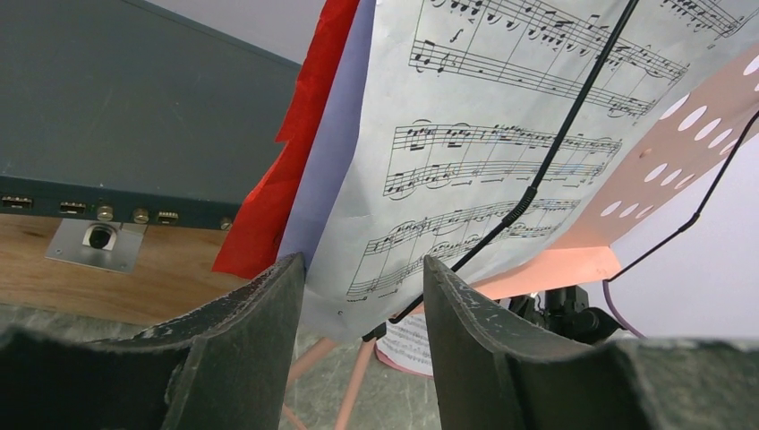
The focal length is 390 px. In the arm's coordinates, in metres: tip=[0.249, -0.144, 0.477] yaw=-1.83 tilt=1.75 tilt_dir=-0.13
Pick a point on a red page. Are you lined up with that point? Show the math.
Red page: pixel (287, 161)
Where the gripper would land if lowered vertically: (362, 262)
Offset right in the image ≈ -0.044 m
Offset up in the image ≈ 0.002 m
Image right, in the arm's axes = (cos(yaw), sin(yaw)) = (cos(-1.83), sin(-1.83)) = (-0.256, -0.967)
Image up, in the arm's axes = (-sin(yaw), cos(yaw)) = (0.967, -0.256)
Move = offset right * image right + offset up * image up = -0.044 * (-0.256, -0.967) + 0.002 * (0.967, -0.256) = (0.013, 0.042) m
Target = tip + move = (0.249, -0.144) + (0.013, 0.042) = (0.262, -0.102) m
Length of the move = sqrt(0.013^2 + 0.042^2) = 0.044 m
Lined up (within 0.02 m)? 0.044 >= 0.02, so no
